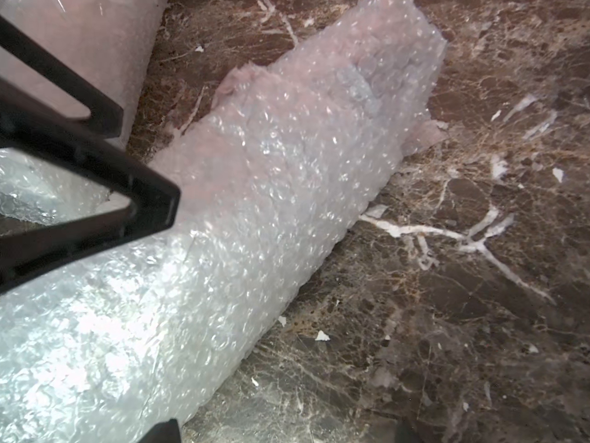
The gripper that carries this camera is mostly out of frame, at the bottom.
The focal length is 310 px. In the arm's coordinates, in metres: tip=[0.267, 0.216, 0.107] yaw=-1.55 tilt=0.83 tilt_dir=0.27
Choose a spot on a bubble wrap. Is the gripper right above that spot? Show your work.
Bubble wrap: at (101, 351)
Spot straight below the gripper: (324, 408)
Gap right in the image ≈ -0.073 m
Gap up in the image ≈ 0.025 m
Image right, in the arm's axes = (cos(yaw), sin(yaw)) = (cos(-1.55), sin(-1.55)) = (0.021, -1.000)
Image up, in the arm's axes = (-sin(yaw), cos(yaw)) = (1.000, 0.021)
Move = gap right · image right + gap up · image up = -0.073 · (0.021, -1.000) + 0.025 · (1.000, 0.021) = (0.023, 0.074) m
Target = tip + move = (0.267, 0.216) + (0.023, 0.074) = (0.290, 0.290) m
Distance to move = √(0.023² + 0.074²) = 0.077 m
Lined up (within 0.02 m)? 0.077 ≥ 0.02, so no
